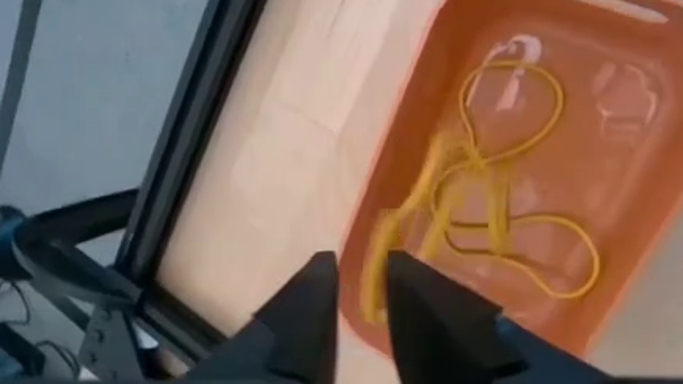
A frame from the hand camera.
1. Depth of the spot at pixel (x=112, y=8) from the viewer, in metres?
It's roughly 1.309 m from the lens.
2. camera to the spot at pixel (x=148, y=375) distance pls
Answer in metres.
0.312 m or so.
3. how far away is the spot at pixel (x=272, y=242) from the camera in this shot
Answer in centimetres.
It's about 28.6 cm away.
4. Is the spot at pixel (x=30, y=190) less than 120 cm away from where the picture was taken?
nope
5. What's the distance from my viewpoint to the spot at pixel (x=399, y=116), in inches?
The camera is 7.4 in from the spot at pixel (x=399, y=116).
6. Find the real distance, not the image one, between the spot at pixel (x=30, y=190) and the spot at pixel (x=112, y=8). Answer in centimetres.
They're about 68.2 cm apart.
